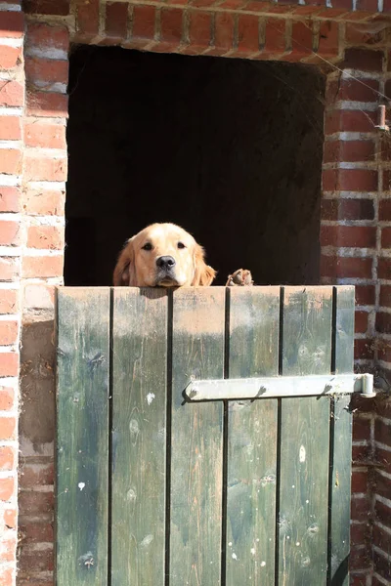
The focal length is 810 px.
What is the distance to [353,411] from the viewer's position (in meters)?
3.47

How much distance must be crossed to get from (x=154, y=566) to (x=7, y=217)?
56.5 inches

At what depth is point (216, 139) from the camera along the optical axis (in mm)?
6941

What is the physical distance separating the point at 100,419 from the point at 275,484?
2.51 feet

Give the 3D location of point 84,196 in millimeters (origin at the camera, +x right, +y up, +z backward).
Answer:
(-1245, 1080, -9102)

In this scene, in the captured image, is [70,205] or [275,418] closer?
[275,418]

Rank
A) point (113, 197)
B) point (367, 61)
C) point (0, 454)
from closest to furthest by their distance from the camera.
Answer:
point (0, 454), point (367, 61), point (113, 197)

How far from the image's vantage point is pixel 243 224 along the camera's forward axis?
20.0 ft

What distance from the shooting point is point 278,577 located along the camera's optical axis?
3266mm

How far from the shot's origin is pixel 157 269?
329 cm

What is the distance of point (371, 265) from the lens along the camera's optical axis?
3602mm

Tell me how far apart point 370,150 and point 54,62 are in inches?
56.0

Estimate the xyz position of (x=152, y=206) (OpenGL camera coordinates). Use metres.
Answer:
(-0.48, 0.95, -8.87)

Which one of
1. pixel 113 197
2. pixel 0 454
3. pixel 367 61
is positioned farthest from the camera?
pixel 113 197

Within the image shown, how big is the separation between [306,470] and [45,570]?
44.1 inches

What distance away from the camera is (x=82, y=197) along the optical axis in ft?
29.9

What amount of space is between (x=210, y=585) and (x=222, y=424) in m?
0.64

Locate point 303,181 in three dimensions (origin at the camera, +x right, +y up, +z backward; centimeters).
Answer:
(64, 67, -482)

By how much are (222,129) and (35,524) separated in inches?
169

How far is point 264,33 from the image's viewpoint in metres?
3.42

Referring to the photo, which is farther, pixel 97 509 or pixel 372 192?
pixel 372 192

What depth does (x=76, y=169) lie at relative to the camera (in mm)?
9047

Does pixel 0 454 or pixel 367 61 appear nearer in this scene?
pixel 0 454
